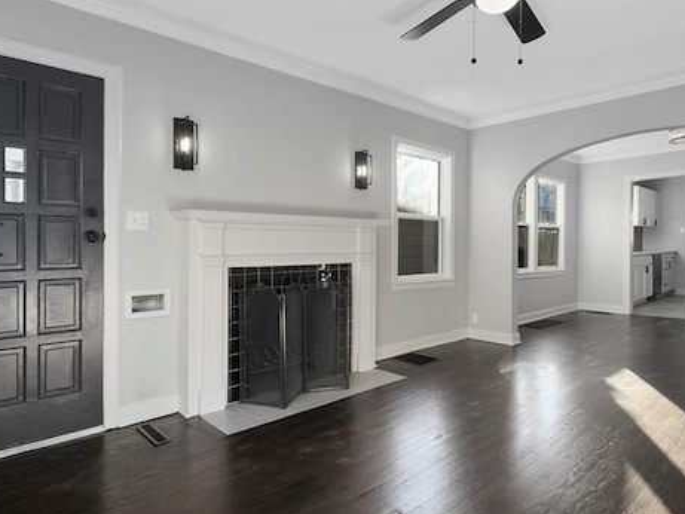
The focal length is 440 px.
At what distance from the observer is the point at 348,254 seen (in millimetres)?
3963

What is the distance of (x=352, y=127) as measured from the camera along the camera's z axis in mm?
4273

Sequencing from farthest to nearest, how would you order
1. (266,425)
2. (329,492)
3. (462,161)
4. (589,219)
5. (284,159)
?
(589,219) > (462,161) > (284,159) > (266,425) > (329,492)

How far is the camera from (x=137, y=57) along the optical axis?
3104 mm

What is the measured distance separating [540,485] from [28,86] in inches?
141

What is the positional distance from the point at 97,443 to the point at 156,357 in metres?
0.60

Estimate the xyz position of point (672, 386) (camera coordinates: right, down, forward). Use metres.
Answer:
(2.77, 1.09, 3.48)

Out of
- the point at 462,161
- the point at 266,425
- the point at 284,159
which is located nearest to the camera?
the point at 266,425

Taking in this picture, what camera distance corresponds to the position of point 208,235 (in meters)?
3.16

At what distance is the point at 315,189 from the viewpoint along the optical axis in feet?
13.2

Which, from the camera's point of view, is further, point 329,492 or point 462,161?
point 462,161

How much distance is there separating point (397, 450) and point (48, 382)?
6.99 feet

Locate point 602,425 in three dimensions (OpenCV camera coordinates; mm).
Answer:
(1736, 1125, 2813)

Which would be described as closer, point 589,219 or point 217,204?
point 217,204

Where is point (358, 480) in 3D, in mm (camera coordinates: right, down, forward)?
(90, 1144, 2279)

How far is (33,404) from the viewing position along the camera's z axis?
2.80 m

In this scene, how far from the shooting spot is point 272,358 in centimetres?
350

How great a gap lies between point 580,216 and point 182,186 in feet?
23.0

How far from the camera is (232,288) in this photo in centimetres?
338

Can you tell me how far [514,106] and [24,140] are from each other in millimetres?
4413

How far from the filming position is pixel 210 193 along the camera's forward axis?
3415mm

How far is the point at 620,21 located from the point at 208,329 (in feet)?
11.8

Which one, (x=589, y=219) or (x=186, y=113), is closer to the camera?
(x=186, y=113)
